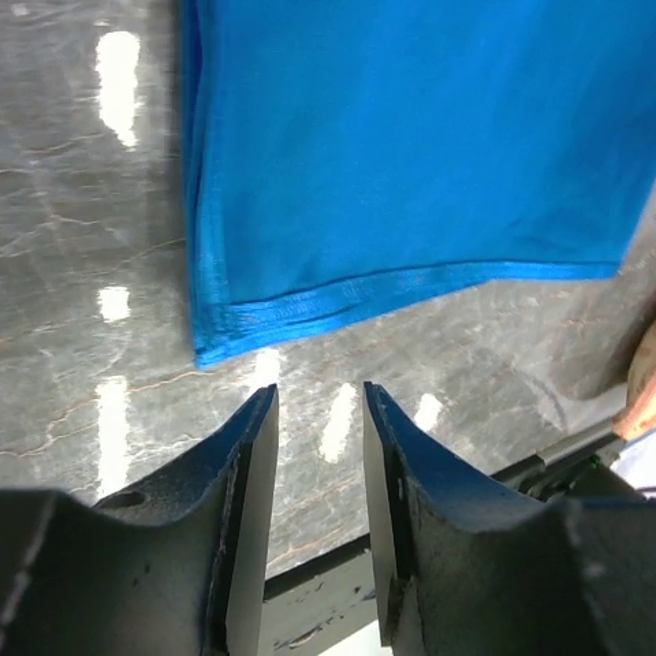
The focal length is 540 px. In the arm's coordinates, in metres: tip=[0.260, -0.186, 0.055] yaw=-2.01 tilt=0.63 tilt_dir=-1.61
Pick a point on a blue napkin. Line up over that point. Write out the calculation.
Blue napkin: at (391, 153)
Where the gripper would land: (252, 327)
Error right in the image ≈ 0.061 m
Error up in the image ≈ 0.043 m
Image right, in the arm's axes = (cos(yaw), sin(yaw)) = (cos(-2.01), sin(-2.01)) = (-0.425, -0.905)
Image up, in the arm's axes = (-sin(yaw), cos(yaw)) = (0.905, -0.425)
Move = error right * image right + error up * image up = 0.061 * (-0.425, -0.905) + 0.043 * (0.905, -0.425) = (0.013, -0.073) m
Target = tip + move = (0.260, -0.186) + (0.013, -0.073) = (0.273, -0.259) m
Length of the move = sqrt(0.013^2 + (-0.073)^2) = 0.074 m
Lined up to begin with (within 0.02 m)? 0.074 >= 0.02, so no
